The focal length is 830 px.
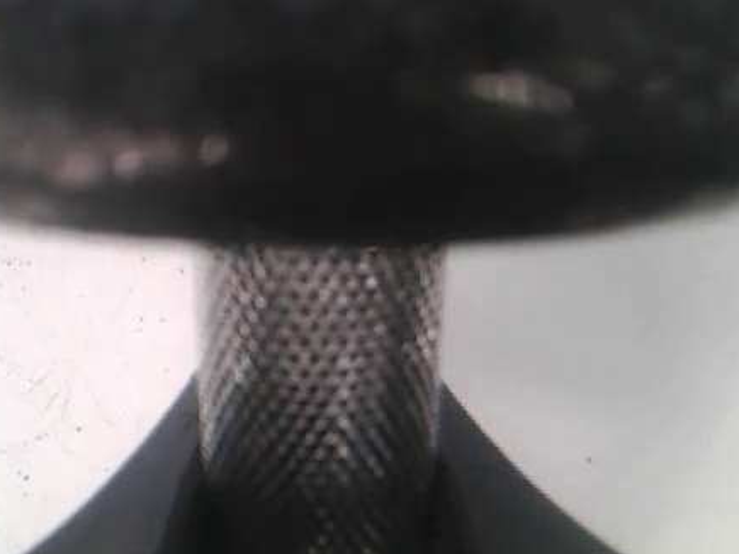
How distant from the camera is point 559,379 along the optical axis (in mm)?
162

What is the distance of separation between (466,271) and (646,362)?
3.6 centimetres

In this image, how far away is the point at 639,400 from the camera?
0.525 feet

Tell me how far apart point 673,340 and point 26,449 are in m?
0.127

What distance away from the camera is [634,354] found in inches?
6.28

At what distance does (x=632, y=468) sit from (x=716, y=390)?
2.0 centimetres

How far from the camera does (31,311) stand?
0.549ft

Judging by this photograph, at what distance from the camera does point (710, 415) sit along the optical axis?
6.22 inches

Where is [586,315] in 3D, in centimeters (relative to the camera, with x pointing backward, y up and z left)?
(-16.0, -0.7, -4.0)

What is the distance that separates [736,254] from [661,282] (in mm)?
13

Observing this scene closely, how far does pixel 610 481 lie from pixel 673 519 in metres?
0.012

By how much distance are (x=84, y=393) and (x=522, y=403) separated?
0.086 meters

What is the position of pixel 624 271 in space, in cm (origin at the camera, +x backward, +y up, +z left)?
(-15.9, 0.1, -4.6)

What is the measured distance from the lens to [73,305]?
0.543ft

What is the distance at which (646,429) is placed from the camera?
160mm

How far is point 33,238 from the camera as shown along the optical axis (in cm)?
16.5

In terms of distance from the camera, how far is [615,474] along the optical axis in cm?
16.2

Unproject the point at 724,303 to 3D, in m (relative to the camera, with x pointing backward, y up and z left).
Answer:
(-0.156, -0.004, -0.063)
